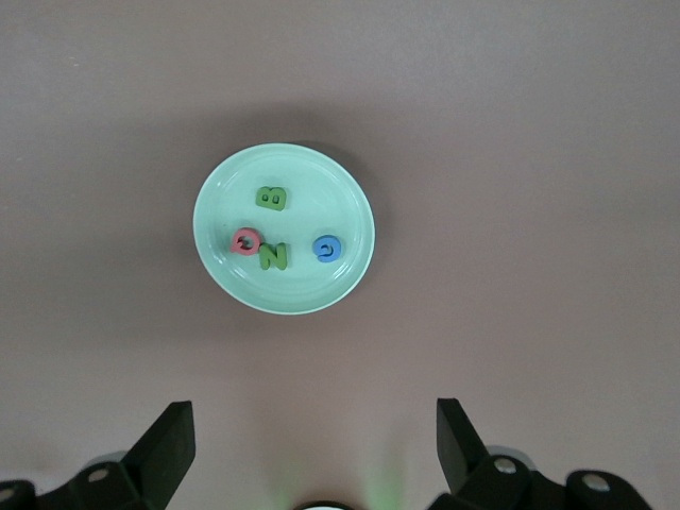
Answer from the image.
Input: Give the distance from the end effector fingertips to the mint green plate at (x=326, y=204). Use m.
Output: 0.312
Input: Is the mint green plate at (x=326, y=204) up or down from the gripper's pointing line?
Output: up
